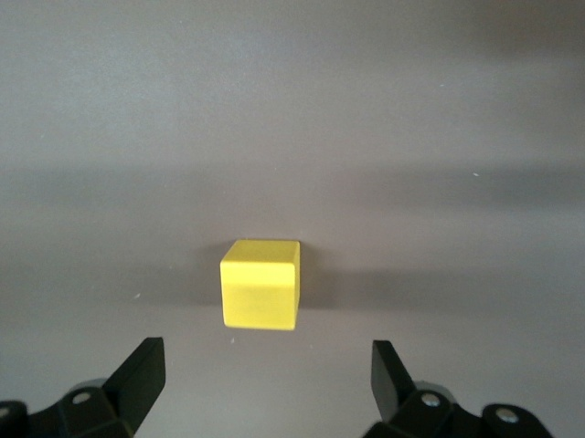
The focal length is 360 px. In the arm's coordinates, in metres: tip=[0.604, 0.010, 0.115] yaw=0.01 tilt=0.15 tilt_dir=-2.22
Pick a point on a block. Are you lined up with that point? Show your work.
Block: at (260, 269)
Spot straight below the gripper: (287, 285)
Gap right in the picture ≈ -0.017 m
Gap up in the picture ≈ 0.010 m
Picture right, in the arm's axes = (cos(yaw), sin(yaw)) = (cos(0.01), sin(0.01)) = (1.000, 0.010)
Picture up, in the arm's axes = (-sin(yaw), cos(yaw)) = (-0.010, 1.000)
Move = gap right * picture right + gap up * picture up = -0.017 * (1.000, 0.010) + 0.010 * (-0.010, 1.000) = (-0.017, 0.010) m
New position = tip + move = (0.604, 0.010) + (-0.017, 0.010) = (0.587, 0.020) m
Length of the move = sqrt((-0.017)^2 + 0.010^2) = 0.01972 m
Lined up (within 0.02 m)? 0.01972 < 0.02, so yes
